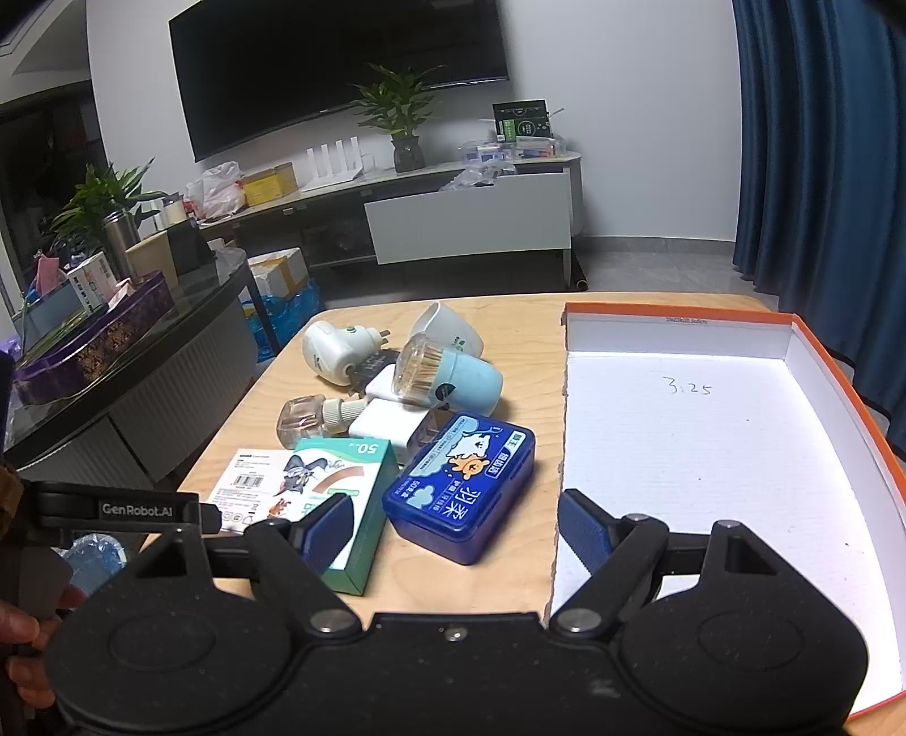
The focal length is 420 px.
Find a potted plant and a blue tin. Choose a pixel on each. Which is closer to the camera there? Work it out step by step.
Potted plant: pixel (394, 103), depth ≈ 112.9 cm
Blue tin: pixel (454, 494), depth ≈ 22.5 cm
Comparison: 22.5 < 112.9
Closer to the camera: blue tin
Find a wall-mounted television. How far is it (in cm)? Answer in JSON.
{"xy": [259, 67], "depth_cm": 115.3}
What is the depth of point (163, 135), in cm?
137.8
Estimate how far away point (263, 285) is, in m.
1.181
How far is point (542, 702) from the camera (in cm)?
4.0
